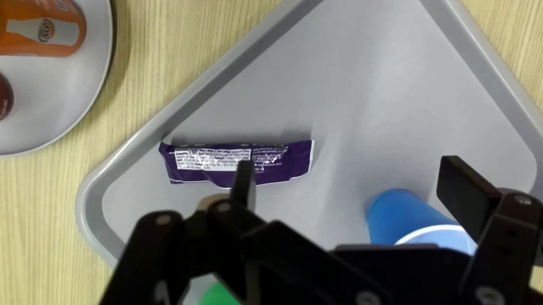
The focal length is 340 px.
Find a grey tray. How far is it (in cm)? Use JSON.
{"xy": [401, 85], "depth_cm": 31.9}
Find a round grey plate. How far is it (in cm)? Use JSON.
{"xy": [55, 90], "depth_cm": 32.9}
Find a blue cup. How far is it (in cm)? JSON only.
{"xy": [403, 220], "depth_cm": 26.4}
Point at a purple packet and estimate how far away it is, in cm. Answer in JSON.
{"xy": [233, 152], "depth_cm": 31.9}
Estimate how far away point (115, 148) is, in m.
0.342
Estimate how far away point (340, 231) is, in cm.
34.8
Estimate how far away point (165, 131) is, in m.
0.334
